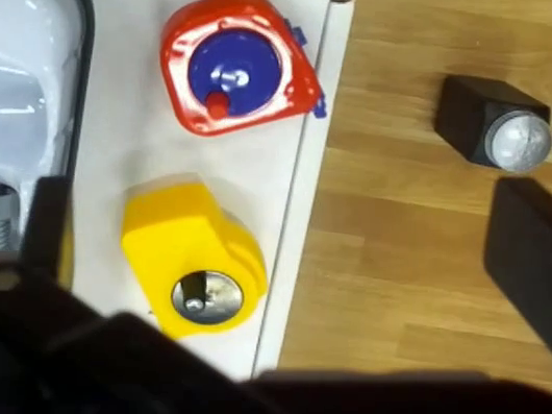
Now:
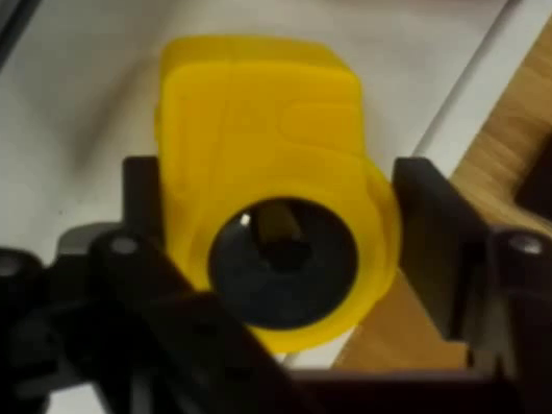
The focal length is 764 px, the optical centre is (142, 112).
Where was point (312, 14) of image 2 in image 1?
[206, 151]
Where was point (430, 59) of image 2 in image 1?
[277, 149]
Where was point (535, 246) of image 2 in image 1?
on the gripper
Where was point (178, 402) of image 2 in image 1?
on the gripper
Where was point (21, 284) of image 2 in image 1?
on the gripper
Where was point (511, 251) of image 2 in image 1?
on the gripper
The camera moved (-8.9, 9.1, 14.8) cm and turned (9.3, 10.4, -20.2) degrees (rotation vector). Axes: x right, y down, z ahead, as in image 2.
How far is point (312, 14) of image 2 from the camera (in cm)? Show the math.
Match in image 1: (206, 151)
Lens distortion: small
Without the rotation = (206, 151) rotated by (-9.3, -10.4, 20.2) degrees = (29, 271)
Shift in x = 29 − 312 = -283 px
Pixels from centre = 29 − 142 = -113 px
Depth = (focal length × move right − pixels from centre × move ahead) / shift = (764 × (-8.9) − (-113) × 14.8) / (-283) = (-6799.6 − (-1672.4)) / (-283) = -5127.2 / (-283) = 18.1 cm
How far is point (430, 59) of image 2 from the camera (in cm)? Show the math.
Match in image 1: (277, 149)
Lens distortion: small
Without the rotation = (277, 149) rotated by (-9.3, -10.4, 20.2) degrees = (98, 293)
Shift in x = 98 − 430 = -332 px
Pixels from centre = 98 − 142 = -44 px
Depth = (focal length × move right − pixels from centre × move ahead) / shift = (764 × (-8.9) − (-44) × 14.8) / (-332) = (-6799.6 − (-651.2)) / (-332) = -6148.4 / (-332) = 18.5 cm
